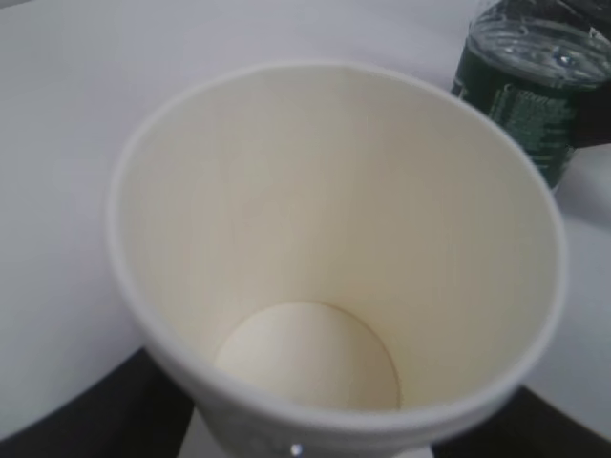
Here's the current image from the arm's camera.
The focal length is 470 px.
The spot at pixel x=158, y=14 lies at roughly 0.40 metres from the camera.
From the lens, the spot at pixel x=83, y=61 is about 0.32 metres away.
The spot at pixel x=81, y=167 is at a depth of 0.24 metres.
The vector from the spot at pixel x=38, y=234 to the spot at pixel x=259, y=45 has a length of 0.23 metres.
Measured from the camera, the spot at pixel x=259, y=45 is 0.37 metres away.
